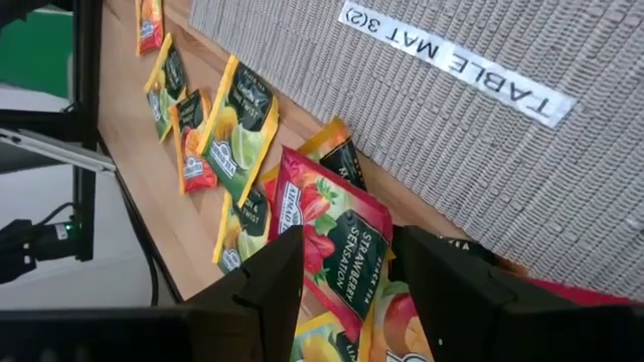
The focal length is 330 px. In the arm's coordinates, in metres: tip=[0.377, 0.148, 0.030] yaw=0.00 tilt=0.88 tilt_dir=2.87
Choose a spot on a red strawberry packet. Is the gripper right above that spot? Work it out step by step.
Red strawberry packet: pixel (347, 265)
Spot straight below the gripper: (416, 221)
Error right in the image ≈ -0.025 m
Error up in the image ≈ -0.023 m
Image right, in the arm's axes = (cos(yaw), sin(yaw)) = (cos(0.00), sin(0.00)) = (1.000, 0.000)
Image up, in the arm's axes = (-sin(yaw), cos(yaw)) = (0.000, 1.000)
Move = error right · image right + error up · image up = -0.025 · (1.000, 0.000) + (-0.023) · (0.000, 1.000) = (-0.025, -0.023) m
Target = tip + move = (0.377, 0.148) + (-0.025, -0.023) = (0.352, 0.125) m
Distance to move = √((-0.025)² + (-0.023)²) = 0.034 m
Lined up (within 0.02 m)? 0.034 ≥ 0.02, so no
